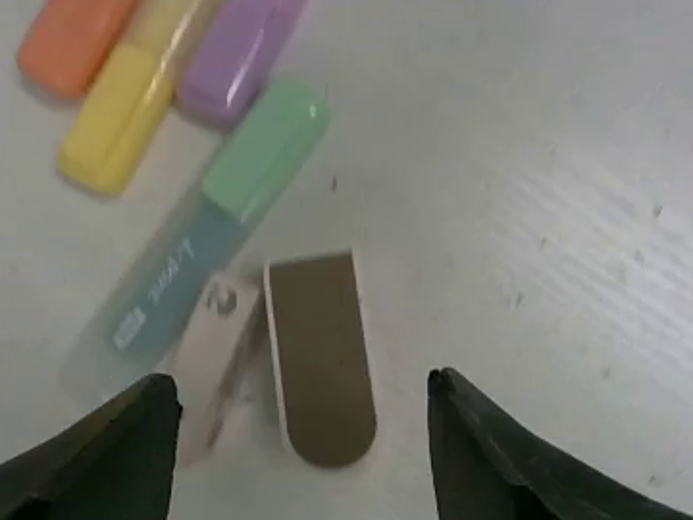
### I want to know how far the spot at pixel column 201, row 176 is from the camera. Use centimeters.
24.6 cm.

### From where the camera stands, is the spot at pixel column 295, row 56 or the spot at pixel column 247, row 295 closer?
The spot at pixel column 247, row 295.

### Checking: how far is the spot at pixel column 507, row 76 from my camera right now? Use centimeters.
24.6 cm.

